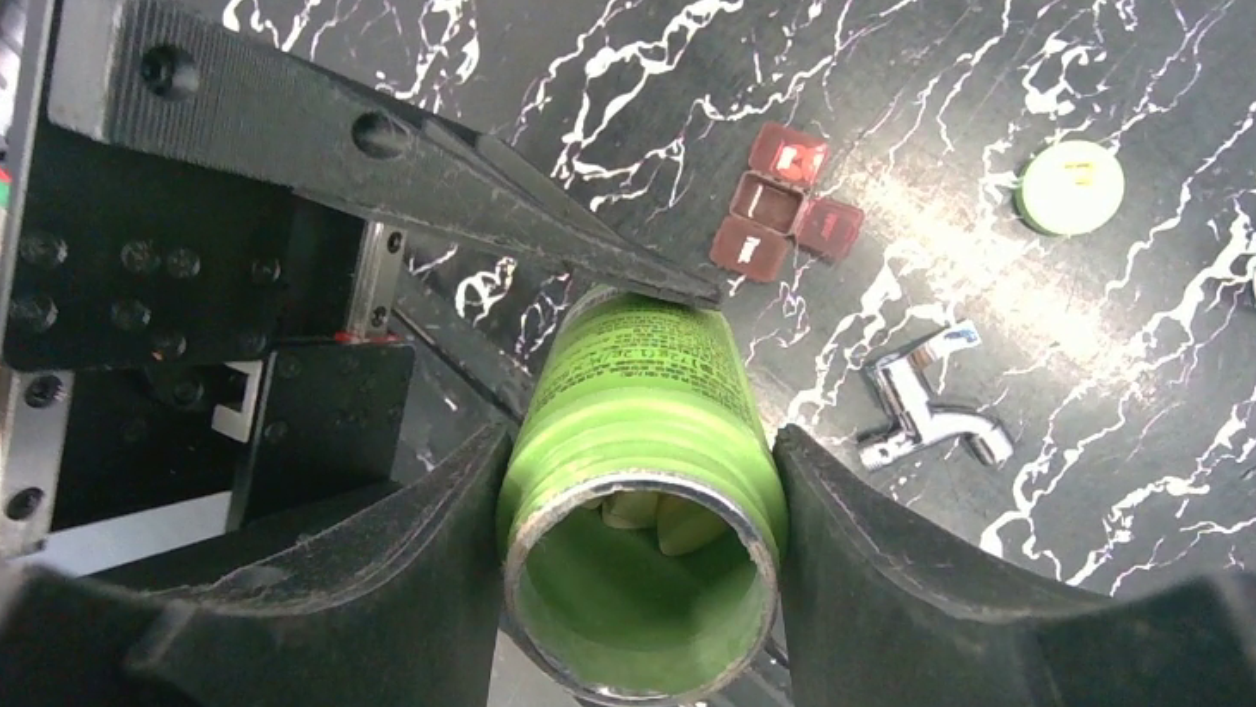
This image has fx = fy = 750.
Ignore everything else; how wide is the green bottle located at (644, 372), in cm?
4.7 centimetres.
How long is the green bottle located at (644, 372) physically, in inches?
3.1 inches.
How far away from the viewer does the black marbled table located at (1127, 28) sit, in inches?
15.5 inches.
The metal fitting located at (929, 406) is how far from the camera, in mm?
419 millimetres.
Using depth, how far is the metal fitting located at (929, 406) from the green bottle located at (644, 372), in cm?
33.0 centimetres.
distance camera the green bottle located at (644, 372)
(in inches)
5.1 inches.
